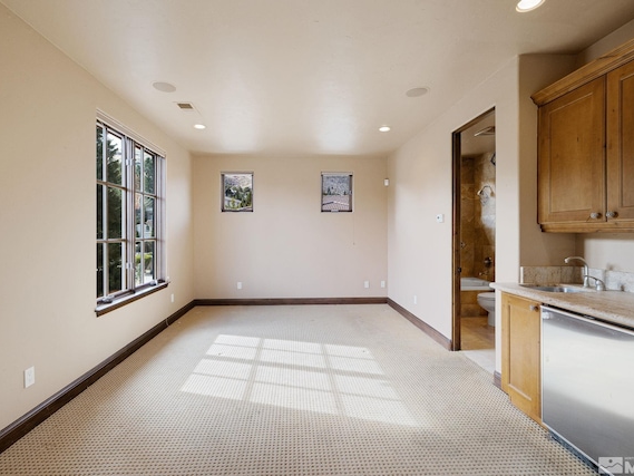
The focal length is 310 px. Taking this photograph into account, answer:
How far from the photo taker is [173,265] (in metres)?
4.53

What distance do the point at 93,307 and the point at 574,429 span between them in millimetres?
3512

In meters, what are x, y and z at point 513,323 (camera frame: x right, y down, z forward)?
(1.41, 0.62, 2.30)

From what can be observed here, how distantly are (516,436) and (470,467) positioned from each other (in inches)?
19.5

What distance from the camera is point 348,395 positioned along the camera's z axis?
8.23 feet

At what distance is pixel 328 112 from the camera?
352cm

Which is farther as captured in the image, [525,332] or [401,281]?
[401,281]

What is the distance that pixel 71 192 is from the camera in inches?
95.3

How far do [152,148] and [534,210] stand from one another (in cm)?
413

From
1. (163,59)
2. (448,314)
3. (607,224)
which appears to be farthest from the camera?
(448,314)

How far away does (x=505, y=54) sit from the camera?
2415 mm

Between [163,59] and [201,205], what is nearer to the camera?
[163,59]

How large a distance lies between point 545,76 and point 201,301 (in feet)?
17.8

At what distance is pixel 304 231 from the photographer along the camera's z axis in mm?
5637

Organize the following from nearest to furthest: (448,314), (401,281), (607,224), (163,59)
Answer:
(607,224) < (163,59) < (448,314) < (401,281)

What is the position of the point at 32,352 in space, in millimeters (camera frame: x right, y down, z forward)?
(-1887, 761, 2038)

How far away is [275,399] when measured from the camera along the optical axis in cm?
242

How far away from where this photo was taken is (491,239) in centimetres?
541

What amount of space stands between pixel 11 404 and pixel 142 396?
0.78 meters

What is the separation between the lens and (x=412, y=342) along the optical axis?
12.3 ft

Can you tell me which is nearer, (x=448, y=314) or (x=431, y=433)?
(x=431, y=433)

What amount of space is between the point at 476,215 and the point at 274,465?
528 centimetres

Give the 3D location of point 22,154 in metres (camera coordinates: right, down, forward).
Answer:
(-1.89, -0.54, 1.97)
